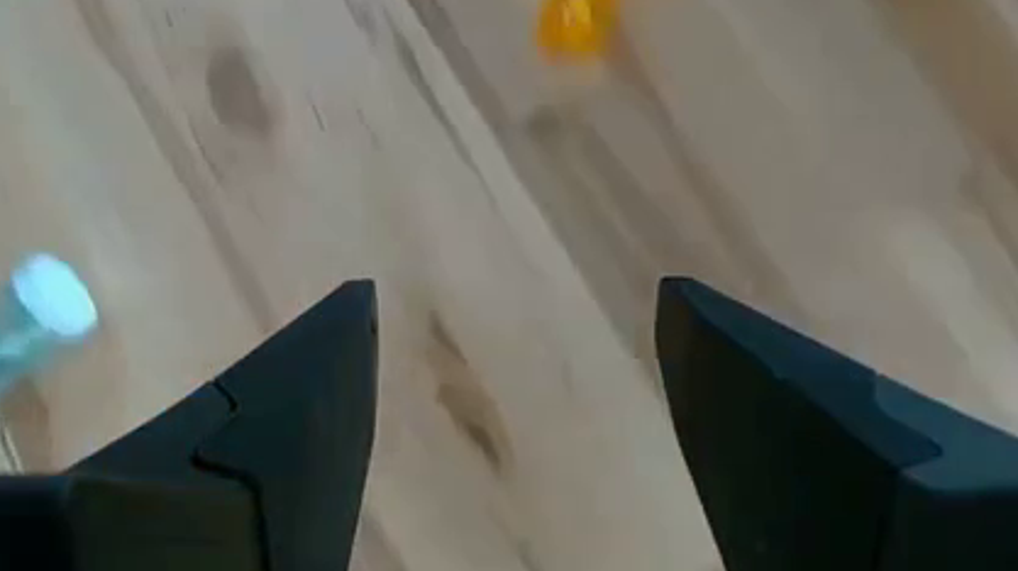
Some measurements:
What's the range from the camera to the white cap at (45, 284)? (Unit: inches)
9.3 inches.

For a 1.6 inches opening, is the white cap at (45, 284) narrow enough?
Yes.

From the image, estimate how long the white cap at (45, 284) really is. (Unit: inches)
1.1 inches.

